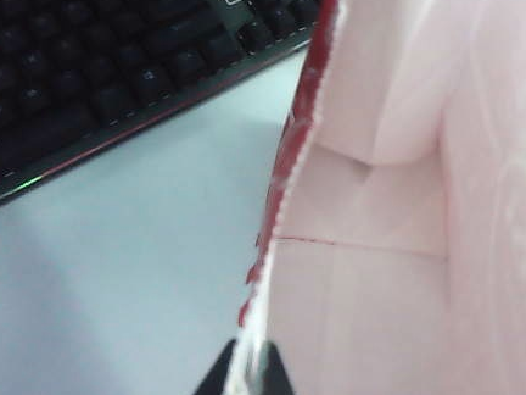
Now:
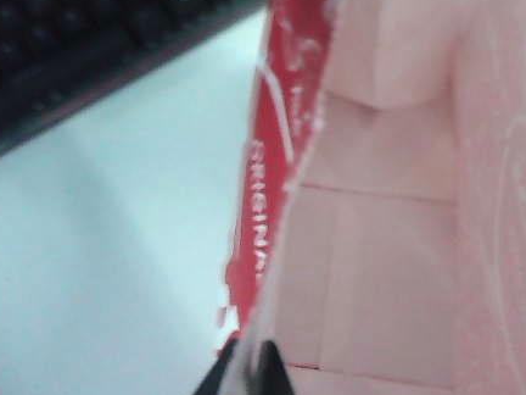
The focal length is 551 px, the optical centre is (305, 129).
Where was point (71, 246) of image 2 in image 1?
[13, 334]
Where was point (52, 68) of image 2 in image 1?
[8, 145]
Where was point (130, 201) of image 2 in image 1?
[80, 285]
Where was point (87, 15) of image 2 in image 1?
[48, 92]
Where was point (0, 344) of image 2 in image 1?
out of view
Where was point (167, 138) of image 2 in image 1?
[124, 218]
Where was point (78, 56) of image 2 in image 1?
[36, 133]
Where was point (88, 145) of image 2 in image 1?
[39, 225]
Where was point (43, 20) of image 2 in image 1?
[2, 95]
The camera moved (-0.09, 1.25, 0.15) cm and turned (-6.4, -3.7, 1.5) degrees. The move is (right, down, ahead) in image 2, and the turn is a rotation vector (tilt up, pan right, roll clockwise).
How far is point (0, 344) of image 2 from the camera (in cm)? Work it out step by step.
Same point in image 1: out of view, so can't triangulate
Depth by eye ~ 29.7 cm
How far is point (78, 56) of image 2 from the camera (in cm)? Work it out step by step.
Same point in image 1: (36, 133)
Lens distortion: small
Without the rotation = (36, 133) rotated by (6.4, 3.7, -1.5) degrees = (77, 78)
Parallax in y = 78 - 56 = 22 px
Pixels from centre = 78 - 129 = -51 px
Depth = (focal length * move down - pixels from centre * move ahead) / parallax = (551 * 1.25 - (-51) * 0.15) / 22 = (688.75 - (-7.65)) / 22 = 696.4 / 22 = 31.7 cm
